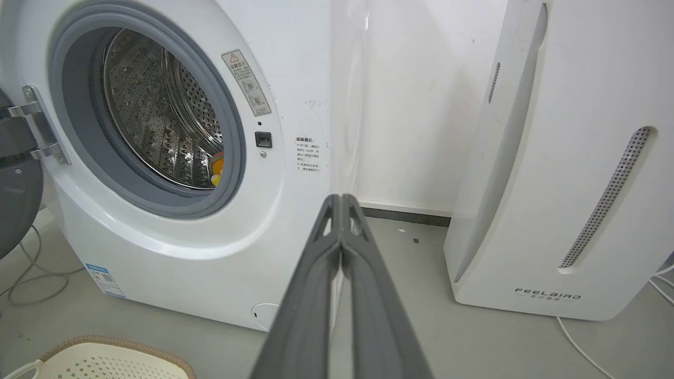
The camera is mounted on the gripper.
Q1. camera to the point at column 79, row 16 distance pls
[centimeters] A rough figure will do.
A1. Approx. 33cm.

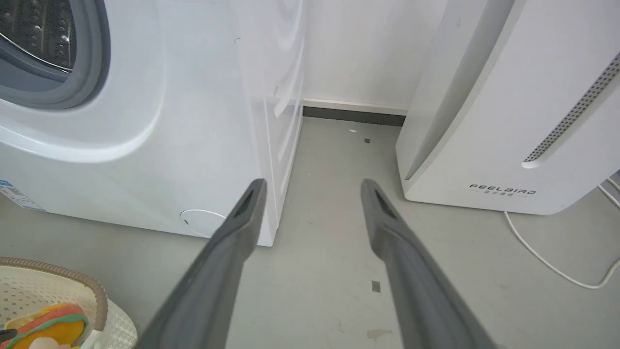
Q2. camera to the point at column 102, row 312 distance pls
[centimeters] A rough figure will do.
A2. Approx. 29cm.

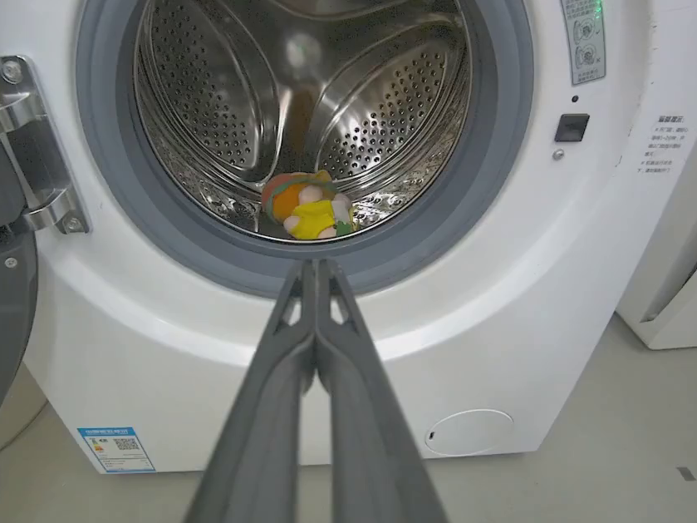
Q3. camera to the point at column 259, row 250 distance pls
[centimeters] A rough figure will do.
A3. Approx. 45cm.

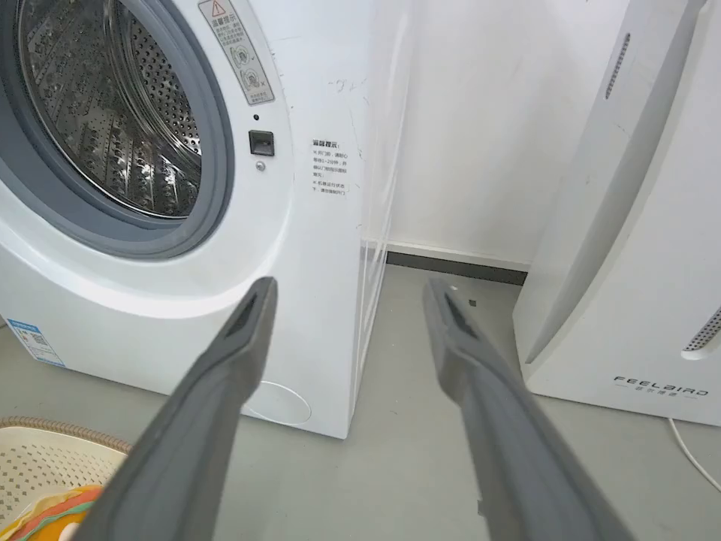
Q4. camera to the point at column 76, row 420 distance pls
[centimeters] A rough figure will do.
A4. Approx. 60cm.

